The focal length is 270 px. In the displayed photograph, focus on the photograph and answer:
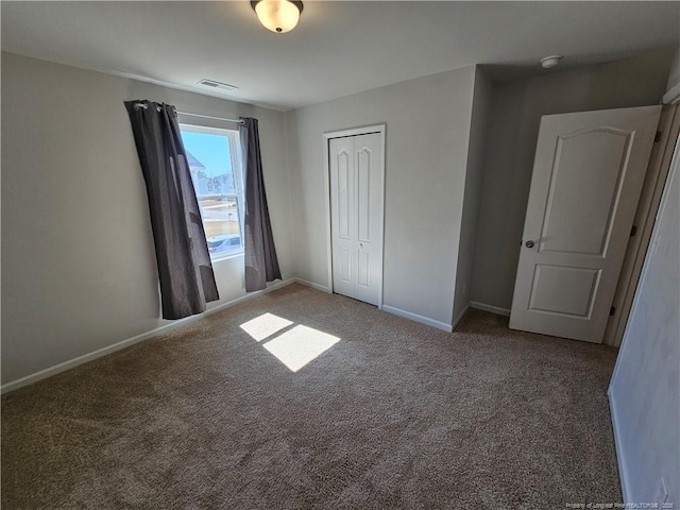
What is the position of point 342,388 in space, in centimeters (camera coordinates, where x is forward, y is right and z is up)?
(204, 2, -99)

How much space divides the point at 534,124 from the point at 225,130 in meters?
3.15

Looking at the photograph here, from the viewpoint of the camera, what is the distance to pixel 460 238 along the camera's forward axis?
254 centimetres

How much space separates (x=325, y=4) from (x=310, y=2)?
8cm

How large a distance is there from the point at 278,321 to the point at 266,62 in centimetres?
239

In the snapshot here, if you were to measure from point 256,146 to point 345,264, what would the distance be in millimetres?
1783

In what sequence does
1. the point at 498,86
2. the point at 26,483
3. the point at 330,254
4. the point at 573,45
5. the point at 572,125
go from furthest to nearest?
1. the point at 330,254
2. the point at 498,86
3. the point at 572,125
4. the point at 573,45
5. the point at 26,483

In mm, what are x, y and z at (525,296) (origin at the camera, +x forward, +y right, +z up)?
(2664, 1804, -408)

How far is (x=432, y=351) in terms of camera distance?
2439 mm

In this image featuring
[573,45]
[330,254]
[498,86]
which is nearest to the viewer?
[573,45]

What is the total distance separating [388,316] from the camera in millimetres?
3084

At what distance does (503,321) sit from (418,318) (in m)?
0.89

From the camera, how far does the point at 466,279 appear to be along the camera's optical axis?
2990 mm

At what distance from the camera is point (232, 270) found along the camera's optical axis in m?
3.36

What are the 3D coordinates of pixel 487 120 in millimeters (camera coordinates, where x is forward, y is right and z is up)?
(2639, 1418, 1296)

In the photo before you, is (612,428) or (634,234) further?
(634,234)

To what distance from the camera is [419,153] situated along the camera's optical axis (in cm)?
257

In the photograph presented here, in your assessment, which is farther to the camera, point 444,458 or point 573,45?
point 573,45

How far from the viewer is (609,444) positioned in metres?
1.55

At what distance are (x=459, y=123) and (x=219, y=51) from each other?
191 cm

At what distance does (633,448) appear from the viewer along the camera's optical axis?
1.32 metres

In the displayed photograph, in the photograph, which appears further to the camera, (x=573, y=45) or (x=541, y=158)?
(x=541, y=158)

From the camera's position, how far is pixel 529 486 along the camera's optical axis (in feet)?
4.47
